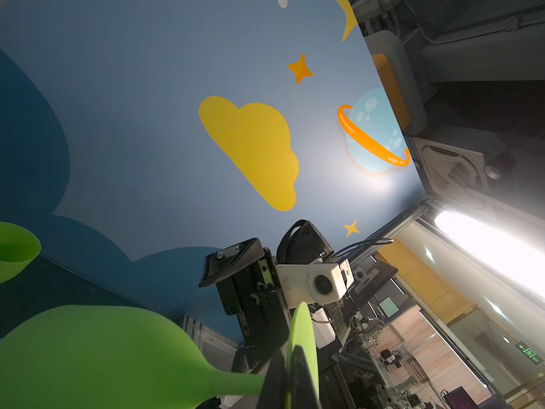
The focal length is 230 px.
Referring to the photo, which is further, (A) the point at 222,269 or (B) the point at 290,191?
(B) the point at 290,191

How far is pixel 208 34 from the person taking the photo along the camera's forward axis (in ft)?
1.741

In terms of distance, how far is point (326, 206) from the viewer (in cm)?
75.8

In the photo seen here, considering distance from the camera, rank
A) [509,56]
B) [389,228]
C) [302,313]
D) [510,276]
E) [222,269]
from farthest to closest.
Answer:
[509,56], [389,228], [510,276], [222,269], [302,313]

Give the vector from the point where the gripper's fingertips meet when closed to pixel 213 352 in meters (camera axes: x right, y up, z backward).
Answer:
(-0.220, -0.449, -0.726)

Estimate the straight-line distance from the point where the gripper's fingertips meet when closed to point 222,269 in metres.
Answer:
0.117

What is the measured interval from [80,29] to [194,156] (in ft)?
0.931

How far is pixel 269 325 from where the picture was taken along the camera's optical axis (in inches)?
9.52

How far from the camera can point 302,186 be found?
0.713 meters

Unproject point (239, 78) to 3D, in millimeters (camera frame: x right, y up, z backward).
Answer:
(-75, 270, -572)

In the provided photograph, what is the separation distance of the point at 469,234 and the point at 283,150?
1.879ft

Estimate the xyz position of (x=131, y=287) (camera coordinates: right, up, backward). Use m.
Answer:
(-0.445, -0.250, -0.740)

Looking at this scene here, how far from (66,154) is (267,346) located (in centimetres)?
62.6

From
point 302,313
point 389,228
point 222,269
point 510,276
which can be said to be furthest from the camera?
point 389,228

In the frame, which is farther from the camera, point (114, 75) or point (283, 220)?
point (283, 220)

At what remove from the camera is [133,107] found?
0.560 meters

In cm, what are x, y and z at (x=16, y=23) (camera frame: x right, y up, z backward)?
(-45.8, 30.2, -48.1)

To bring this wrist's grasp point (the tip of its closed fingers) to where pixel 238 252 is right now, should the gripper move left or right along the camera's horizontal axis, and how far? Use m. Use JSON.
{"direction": "left", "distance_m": 0.036}

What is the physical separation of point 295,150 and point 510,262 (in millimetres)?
609

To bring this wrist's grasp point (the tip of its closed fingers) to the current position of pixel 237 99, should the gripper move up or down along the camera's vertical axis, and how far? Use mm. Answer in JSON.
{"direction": "up", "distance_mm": 292}

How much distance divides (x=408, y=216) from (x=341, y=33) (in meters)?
0.581

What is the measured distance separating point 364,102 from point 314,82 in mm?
158

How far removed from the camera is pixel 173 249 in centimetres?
71.8

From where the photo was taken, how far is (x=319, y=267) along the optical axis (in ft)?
0.730

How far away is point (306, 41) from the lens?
567 millimetres

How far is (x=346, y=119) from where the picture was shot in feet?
2.159

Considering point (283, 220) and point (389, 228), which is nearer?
point (283, 220)
